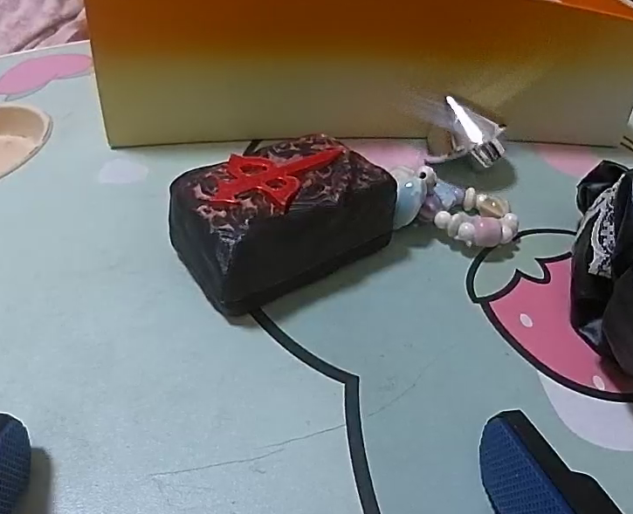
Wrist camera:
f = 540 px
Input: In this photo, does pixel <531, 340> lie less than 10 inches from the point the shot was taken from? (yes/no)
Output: Yes
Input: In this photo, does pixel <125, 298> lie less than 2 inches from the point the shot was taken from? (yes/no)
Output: No
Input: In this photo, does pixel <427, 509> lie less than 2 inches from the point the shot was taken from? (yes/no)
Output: No
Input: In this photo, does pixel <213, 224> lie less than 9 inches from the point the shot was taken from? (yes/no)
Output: Yes
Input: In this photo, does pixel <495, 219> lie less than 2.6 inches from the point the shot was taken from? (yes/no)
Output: No
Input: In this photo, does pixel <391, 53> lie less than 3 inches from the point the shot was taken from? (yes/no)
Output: No
